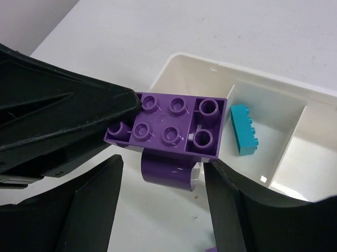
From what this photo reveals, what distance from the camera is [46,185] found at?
371 millimetres

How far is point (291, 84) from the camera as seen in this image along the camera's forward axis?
0.769ft

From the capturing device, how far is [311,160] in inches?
10.98

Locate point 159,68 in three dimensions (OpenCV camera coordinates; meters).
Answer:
(-0.016, -0.109, 0.418)

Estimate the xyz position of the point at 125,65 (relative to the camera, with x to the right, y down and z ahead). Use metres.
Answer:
(-0.088, -0.124, 0.447)

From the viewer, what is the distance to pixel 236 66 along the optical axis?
26.4cm

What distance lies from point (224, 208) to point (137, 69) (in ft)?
1.246

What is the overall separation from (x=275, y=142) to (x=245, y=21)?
247 mm

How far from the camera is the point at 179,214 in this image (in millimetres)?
295

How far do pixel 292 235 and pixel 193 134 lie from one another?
7.0 centimetres

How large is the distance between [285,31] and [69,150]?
0.402m

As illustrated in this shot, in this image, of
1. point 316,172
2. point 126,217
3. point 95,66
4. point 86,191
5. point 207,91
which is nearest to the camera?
point 86,191

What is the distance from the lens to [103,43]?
1.627 ft

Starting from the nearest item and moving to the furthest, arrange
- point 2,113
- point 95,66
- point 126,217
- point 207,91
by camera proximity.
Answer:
point 2,113 < point 126,217 < point 207,91 < point 95,66

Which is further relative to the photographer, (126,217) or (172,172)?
(126,217)

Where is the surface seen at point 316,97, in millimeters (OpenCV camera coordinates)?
(157, -30, 229)

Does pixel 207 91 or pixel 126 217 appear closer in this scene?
pixel 126 217

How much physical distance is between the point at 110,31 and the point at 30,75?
0.439 metres

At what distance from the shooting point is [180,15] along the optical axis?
0.468 metres

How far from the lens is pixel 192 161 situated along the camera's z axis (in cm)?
12.0

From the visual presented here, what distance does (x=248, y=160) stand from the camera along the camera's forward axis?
0.299m

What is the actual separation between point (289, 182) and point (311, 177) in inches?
1.07

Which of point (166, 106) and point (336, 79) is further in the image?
point (336, 79)
